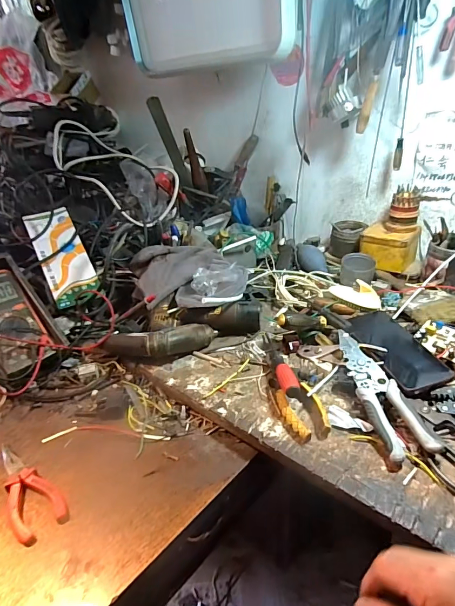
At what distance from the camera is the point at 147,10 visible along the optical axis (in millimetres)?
877

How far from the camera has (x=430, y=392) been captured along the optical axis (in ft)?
1.59

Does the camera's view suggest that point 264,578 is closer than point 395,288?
No

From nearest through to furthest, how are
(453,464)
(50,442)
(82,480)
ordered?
(453,464) → (82,480) → (50,442)

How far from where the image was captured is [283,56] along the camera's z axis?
71.2 centimetres

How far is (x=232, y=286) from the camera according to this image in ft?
2.16

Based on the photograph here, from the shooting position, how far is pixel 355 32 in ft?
2.24

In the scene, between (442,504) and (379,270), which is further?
(379,270)

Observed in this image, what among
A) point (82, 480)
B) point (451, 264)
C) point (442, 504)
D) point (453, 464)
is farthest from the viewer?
point (451, 264)

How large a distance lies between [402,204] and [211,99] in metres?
0.58

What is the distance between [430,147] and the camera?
712mm

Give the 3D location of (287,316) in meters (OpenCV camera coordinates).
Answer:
(0.093, 0.021, 0.577)

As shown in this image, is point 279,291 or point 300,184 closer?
point 279,291

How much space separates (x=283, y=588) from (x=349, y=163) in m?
1.13

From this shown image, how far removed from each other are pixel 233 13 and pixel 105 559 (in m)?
0.94

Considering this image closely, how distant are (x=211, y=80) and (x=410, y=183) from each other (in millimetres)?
541

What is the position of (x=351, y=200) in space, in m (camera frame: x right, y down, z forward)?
(0.287, -0.237, 0.866)

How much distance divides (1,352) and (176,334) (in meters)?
0.27

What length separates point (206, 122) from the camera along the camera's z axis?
41.92 inches

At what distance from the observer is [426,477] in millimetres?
402

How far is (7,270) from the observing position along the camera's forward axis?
64.2 centimetres

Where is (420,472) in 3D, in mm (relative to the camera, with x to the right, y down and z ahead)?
(214, 188, 406)

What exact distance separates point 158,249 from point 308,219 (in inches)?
17.20
